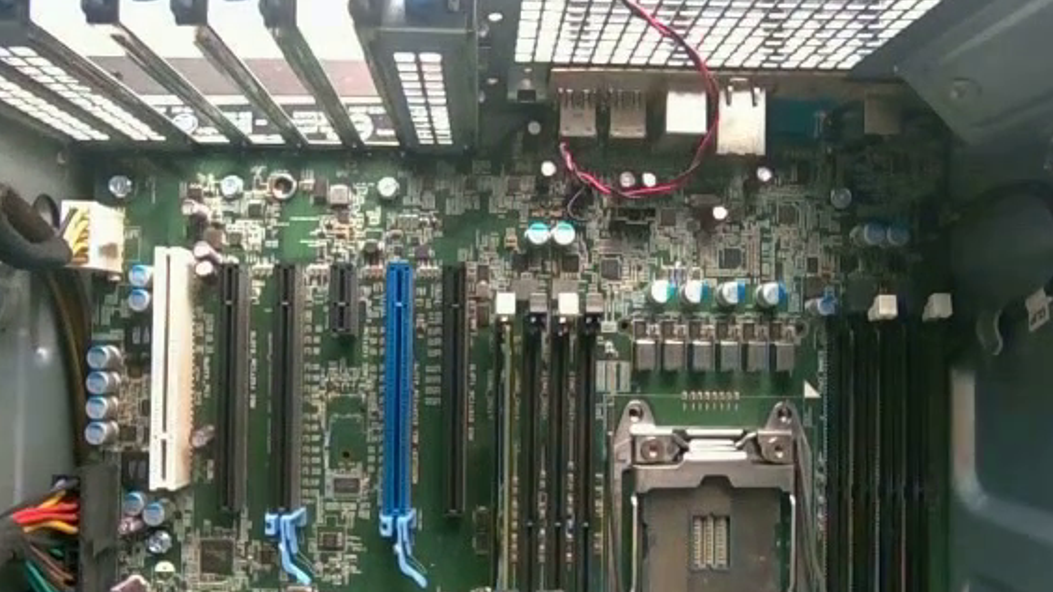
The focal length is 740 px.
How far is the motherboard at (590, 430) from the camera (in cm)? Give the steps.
True size ≈ 30.9 cm
Opposite edges: (92, 440), (926, 424)
Size in the image = √((926 - 92)² + (440 - 424)²) = 834 px
Distance from the camera = focal length · true size / size in the image = 740 · 30.9 / 834 = 27.4 cm
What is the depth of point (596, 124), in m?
0.270
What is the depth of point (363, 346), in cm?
27.5
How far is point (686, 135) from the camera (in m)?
0.255
